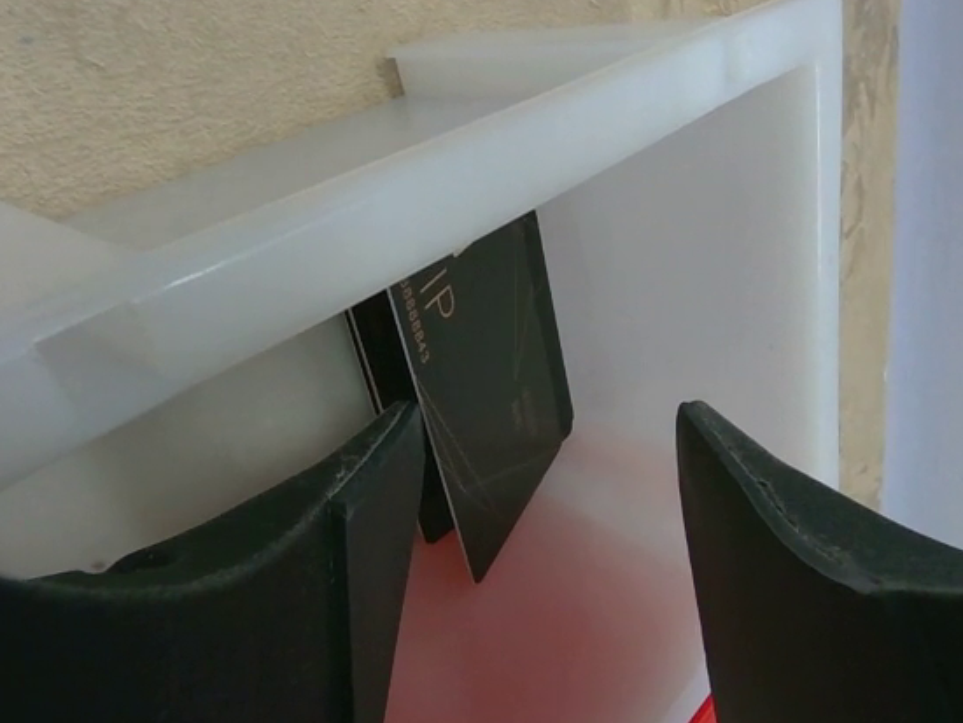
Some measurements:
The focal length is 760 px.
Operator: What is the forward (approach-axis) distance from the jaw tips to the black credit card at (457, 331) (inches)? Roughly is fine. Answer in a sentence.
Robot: Depth-wise, along the approach, the black credit card at (457, 331) lies in front of the fingers by 1 in.
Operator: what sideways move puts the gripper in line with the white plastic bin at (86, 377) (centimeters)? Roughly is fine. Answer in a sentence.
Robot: Compared with the fingertips, the white plastic bin at (86, 377) sits off to the side by 3 cm left.
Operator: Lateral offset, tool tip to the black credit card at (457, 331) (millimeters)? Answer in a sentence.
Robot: I need to move sideways to line up with the black credit card at (457, 331), and the move is 20 mm left.
